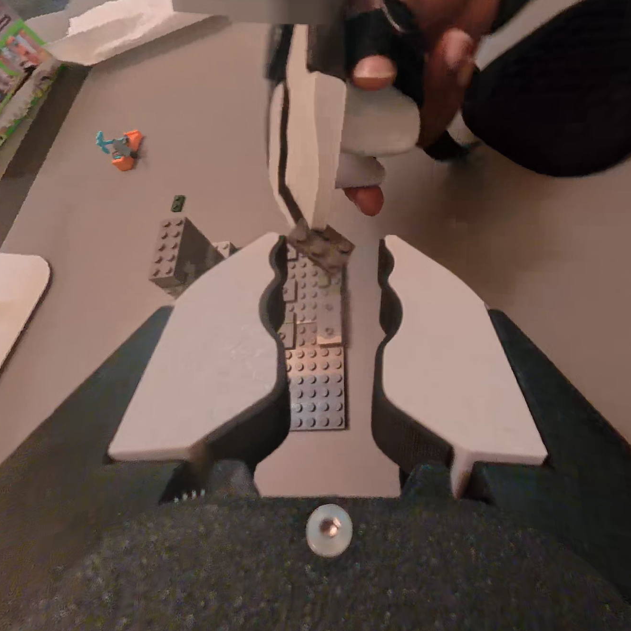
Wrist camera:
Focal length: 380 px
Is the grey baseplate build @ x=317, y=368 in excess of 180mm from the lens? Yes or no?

Yes.

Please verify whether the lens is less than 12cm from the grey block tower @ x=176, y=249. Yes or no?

No.

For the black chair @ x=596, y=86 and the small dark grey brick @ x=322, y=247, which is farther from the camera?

black chair

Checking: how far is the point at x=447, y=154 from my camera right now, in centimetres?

25.9

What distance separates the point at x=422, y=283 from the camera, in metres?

0.100

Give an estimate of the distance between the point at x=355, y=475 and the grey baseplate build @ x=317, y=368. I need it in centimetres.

6.3

